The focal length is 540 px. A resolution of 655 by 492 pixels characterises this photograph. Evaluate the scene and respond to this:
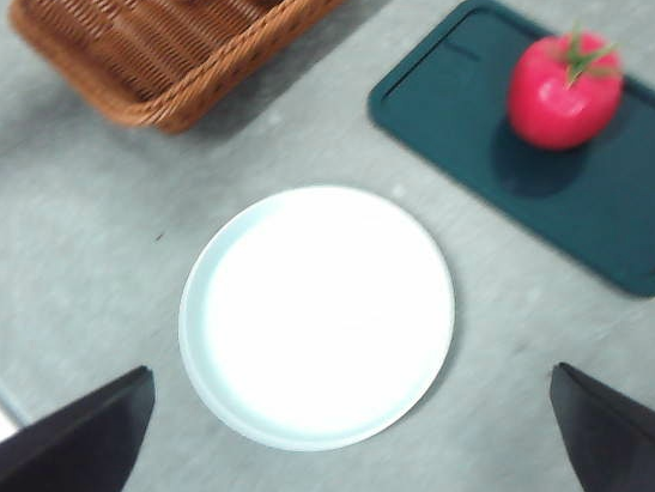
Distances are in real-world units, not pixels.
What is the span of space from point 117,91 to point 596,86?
365 mm

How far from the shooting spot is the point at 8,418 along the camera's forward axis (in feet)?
1.261

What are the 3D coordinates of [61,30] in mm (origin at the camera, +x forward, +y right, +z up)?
(480, -229, 186)

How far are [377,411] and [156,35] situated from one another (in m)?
0.379

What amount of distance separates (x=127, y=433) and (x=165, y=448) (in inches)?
10.96

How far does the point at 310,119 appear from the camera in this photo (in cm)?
45.4

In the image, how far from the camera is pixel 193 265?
1.359 ft

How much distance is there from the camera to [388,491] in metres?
0.336

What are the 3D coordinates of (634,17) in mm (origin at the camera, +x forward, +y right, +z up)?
(454, 262, 196)

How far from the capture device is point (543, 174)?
0.404 meters

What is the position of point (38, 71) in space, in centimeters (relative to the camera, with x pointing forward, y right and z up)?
(51.0, -26.3, 16.0)

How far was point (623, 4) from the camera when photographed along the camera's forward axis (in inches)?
18.17

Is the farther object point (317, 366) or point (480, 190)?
point (480, 190)

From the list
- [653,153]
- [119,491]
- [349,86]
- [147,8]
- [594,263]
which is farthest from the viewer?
[147,8]

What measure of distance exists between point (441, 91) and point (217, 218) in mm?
210

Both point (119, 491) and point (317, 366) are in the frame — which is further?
point (317, 366)

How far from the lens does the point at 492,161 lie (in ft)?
1.359

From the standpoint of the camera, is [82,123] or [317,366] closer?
[317,366]

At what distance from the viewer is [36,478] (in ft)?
0.281

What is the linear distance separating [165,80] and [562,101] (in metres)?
0.322

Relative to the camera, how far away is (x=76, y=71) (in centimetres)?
42.2

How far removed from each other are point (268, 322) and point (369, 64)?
241 millimetres

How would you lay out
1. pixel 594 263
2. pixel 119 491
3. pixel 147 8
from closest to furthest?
pixel 119 491, pixel 594 263, pixel 147 8
